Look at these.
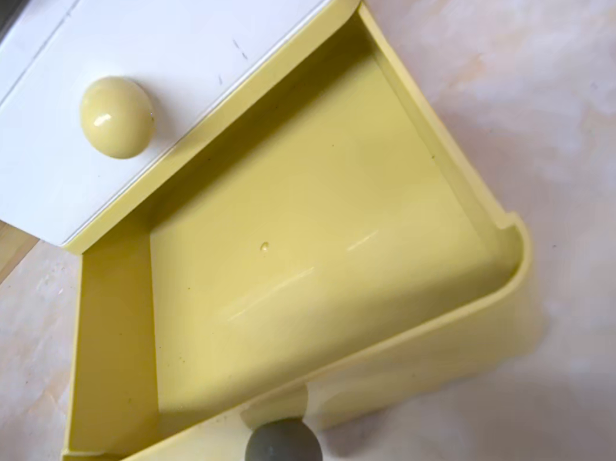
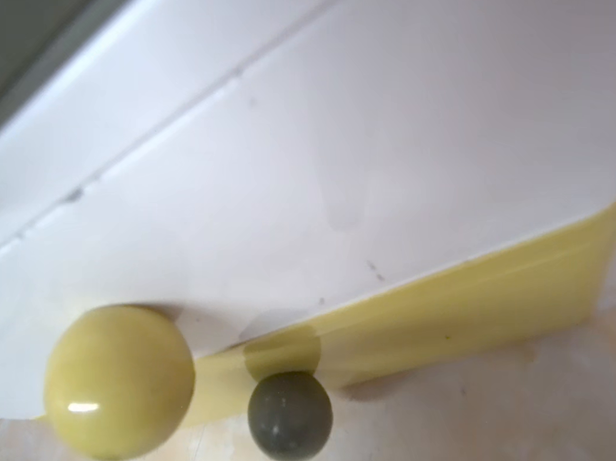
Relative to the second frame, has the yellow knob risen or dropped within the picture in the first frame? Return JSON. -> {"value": "risen"}
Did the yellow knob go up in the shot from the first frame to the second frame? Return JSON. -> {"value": "no"}
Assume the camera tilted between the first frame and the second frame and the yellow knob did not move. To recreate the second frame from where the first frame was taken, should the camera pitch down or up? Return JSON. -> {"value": "up"}
